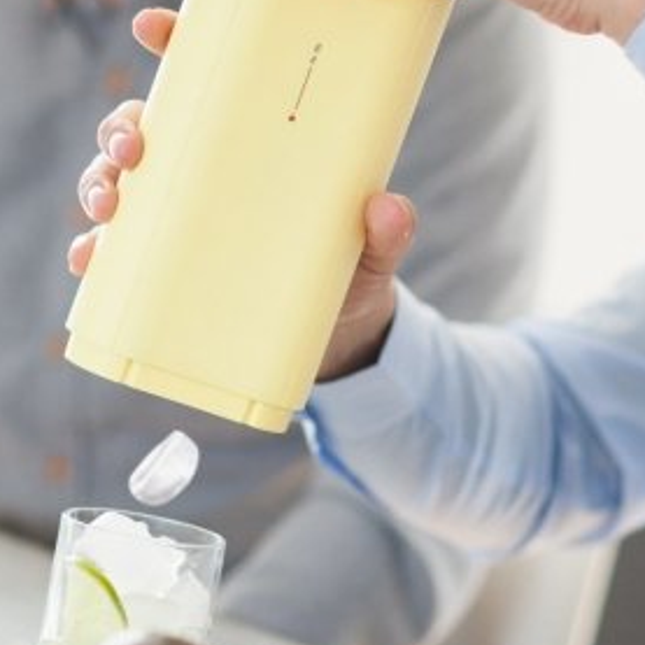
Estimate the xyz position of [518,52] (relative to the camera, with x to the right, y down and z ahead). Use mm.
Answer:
(213, -295, 2488)

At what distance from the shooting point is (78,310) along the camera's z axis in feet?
4.18

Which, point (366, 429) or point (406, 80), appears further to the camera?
point (366, 429)

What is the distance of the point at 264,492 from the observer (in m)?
2.40

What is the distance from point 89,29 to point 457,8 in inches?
15.7

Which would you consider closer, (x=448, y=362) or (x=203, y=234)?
(x=203, y=234)

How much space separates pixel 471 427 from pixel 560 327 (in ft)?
0.53

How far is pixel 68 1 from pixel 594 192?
0.82 meters

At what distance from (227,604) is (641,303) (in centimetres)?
52

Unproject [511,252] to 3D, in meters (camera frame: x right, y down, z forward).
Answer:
(0.20, -0.08, 2.47)

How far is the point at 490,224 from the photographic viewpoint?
2.45 meters

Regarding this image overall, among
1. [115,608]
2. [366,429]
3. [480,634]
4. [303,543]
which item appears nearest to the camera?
[115,608]

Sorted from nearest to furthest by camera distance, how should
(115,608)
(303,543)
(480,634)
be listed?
1. (115,608)
2. (303,543)
3. (480,634)

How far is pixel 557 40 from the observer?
2.97 meters

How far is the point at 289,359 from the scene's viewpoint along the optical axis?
1.24m

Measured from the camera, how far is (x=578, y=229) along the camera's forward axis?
2.99m

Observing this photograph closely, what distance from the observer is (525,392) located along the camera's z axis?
72.7 inches

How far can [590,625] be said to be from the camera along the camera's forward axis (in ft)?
7.11

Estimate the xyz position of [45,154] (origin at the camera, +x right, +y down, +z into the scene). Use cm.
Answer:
(-30, -18, 248)

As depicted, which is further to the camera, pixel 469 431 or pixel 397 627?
pixel 397 627

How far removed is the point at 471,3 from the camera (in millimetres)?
2463

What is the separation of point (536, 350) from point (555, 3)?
2.08 ft

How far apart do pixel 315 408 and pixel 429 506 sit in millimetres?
151
